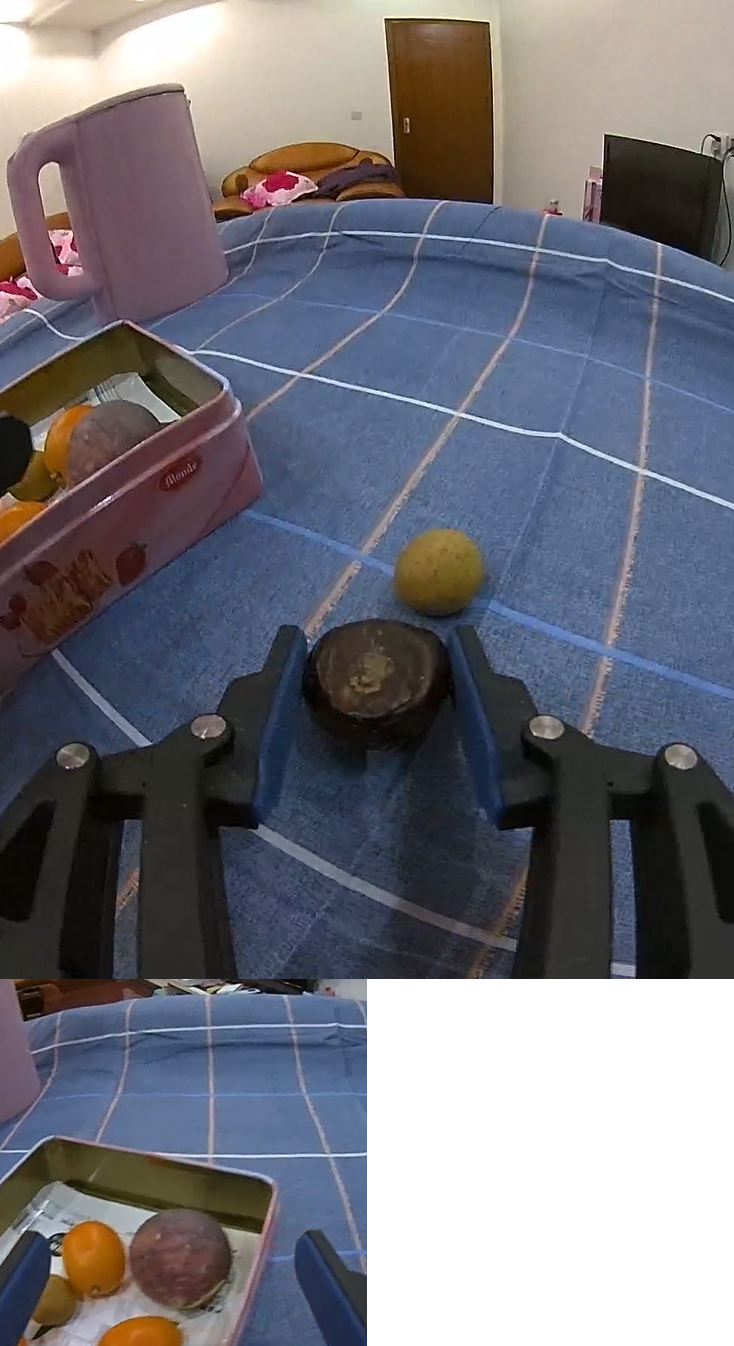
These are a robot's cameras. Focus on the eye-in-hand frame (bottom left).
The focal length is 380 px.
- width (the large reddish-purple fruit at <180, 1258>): 4.8 cm
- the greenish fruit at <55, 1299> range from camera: 17.1 cm
